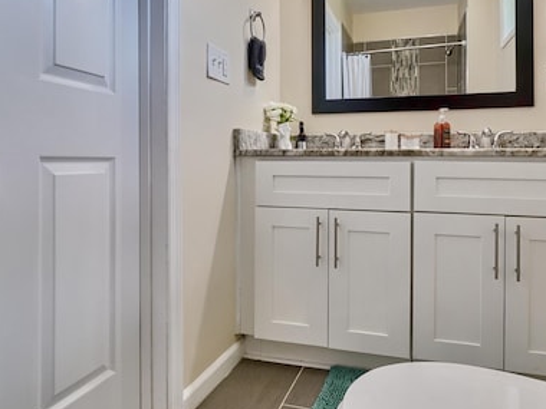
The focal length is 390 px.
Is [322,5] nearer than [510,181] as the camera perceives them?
No

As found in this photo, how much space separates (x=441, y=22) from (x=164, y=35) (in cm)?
134

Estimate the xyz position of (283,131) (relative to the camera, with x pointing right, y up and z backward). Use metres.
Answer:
(0.06, 0.36, -1.85)

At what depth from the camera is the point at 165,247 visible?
1206 millimetres

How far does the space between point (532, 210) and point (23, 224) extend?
1.43m

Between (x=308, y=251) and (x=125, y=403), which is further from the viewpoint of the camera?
(x=308, y=251)

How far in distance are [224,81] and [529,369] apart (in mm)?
1462

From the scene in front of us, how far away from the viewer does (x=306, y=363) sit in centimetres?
161

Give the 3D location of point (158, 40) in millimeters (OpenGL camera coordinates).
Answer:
(-338, 495, -1153)

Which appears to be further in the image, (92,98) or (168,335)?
(168,335)

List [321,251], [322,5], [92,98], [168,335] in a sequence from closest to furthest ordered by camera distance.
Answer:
[92,98] < [168,335] < [321,251] < [322,5]

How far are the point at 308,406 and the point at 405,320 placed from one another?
44 centimetres

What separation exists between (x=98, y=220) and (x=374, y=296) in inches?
37.5

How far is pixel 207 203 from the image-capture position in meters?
1.41

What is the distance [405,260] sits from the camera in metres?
1.37

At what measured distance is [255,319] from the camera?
1603 mm

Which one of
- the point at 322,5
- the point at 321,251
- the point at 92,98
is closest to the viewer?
the point at 92,98

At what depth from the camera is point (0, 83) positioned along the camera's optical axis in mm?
814

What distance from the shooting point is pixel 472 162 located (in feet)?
4.21

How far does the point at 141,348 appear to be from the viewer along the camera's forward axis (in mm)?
1245

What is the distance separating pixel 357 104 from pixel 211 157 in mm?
875

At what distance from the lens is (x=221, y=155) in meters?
1.49

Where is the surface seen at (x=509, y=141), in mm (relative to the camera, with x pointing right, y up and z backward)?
(1079, 289, -1644)
